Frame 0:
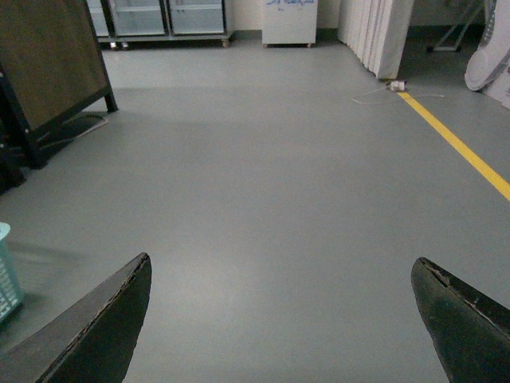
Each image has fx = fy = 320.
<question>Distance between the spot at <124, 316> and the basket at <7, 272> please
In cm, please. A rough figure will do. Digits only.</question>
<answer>75</answer>
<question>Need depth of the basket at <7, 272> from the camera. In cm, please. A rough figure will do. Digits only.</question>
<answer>65</answer>
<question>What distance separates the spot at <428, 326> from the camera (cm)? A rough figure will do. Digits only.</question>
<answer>9</answer>
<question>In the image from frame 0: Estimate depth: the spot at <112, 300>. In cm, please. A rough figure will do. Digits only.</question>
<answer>8</answer>
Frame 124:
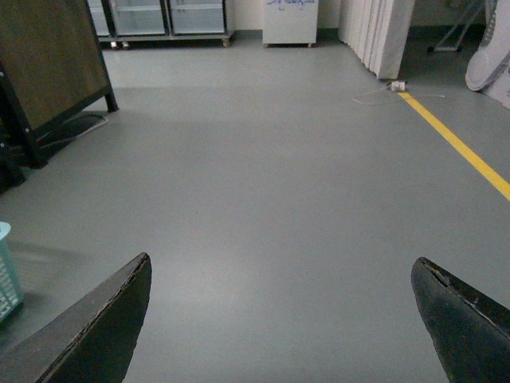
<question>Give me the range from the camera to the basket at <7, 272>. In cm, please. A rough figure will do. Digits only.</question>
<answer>65</answer>
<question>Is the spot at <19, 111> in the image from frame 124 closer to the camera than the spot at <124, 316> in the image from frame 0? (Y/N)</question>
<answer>N</answer>
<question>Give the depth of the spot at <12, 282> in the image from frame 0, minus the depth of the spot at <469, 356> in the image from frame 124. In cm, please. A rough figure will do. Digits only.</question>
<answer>59</answer>
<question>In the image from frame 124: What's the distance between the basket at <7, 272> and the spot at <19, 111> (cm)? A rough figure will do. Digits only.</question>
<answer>78</answer>
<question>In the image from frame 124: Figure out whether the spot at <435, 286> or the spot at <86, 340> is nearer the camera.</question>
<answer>spot at <86, 340></answer>
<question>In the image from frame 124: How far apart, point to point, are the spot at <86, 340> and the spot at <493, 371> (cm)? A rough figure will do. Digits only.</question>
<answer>9</answer>
